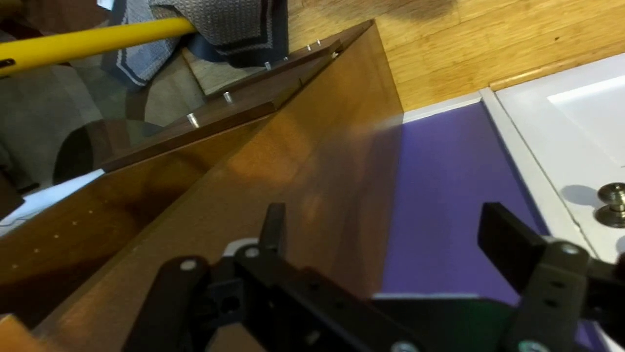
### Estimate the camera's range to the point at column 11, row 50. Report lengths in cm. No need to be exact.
71 cm.

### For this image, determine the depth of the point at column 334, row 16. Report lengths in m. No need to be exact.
1.39 m.

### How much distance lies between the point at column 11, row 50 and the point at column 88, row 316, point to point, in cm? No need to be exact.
78 cm.

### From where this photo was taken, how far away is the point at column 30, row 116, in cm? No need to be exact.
188 cm.

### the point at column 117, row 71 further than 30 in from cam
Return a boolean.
True

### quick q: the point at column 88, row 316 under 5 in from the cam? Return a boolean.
False

